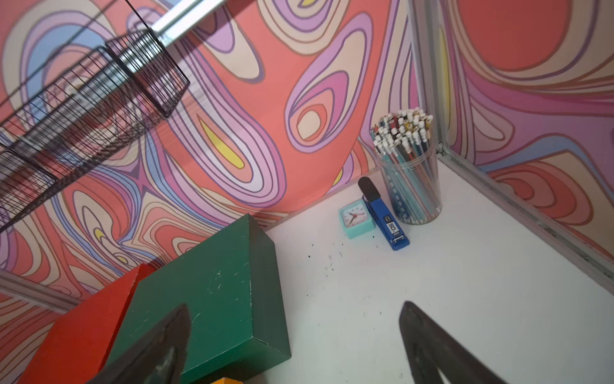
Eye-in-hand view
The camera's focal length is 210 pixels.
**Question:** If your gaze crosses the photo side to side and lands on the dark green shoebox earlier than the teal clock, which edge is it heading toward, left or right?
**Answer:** right

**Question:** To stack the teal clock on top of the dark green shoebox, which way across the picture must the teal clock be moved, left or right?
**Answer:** left

